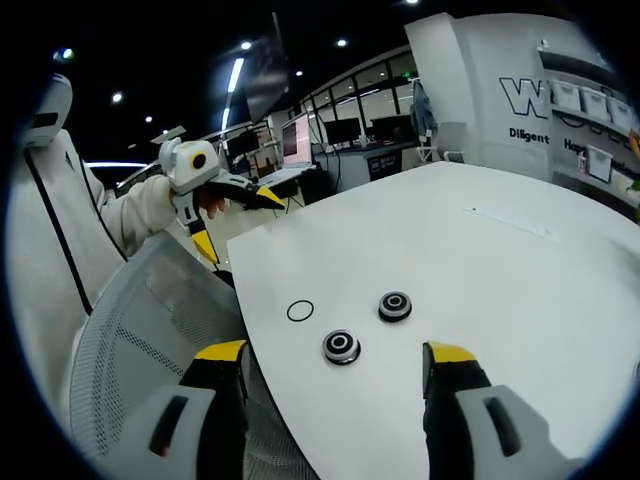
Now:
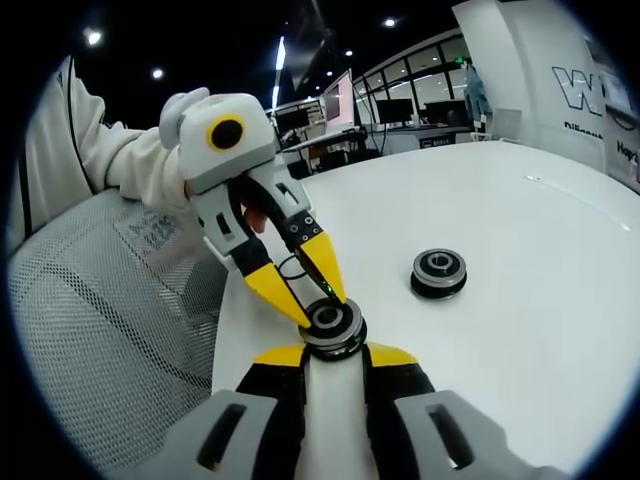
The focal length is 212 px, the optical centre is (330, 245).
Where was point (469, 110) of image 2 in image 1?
[415, 125]
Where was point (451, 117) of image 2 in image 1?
[397, 134]
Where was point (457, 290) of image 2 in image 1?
[406, 316]
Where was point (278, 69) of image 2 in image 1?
[230, 91]
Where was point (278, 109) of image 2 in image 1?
[227, 131]
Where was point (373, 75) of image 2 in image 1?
[321, 93]
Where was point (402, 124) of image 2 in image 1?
[350, 144]
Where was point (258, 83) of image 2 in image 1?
[209, 105]
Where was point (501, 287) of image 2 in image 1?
[434, 310]
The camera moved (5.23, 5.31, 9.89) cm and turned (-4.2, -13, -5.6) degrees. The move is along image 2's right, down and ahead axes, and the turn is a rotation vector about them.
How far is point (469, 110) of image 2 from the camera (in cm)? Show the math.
Same point in image 1: (415, 125)
Lens distortion: too large to triangulate
Estimated depth ≈ 166.6 cm
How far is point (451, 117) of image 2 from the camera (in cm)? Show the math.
Same point in image 1: (397, 134)
Lens distortion: too large to triangulate
Estimated depth ≈ 183.7 cm
